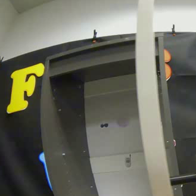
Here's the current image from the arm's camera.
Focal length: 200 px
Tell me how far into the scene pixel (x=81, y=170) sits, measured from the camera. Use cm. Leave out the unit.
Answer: 71.8
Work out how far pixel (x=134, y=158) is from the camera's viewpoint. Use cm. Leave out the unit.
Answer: 73.1
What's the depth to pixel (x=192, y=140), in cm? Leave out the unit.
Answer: 92.6
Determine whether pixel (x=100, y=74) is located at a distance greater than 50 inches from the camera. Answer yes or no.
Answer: No
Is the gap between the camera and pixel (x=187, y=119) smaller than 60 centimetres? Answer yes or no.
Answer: No
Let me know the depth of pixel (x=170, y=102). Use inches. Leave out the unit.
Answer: 39.9
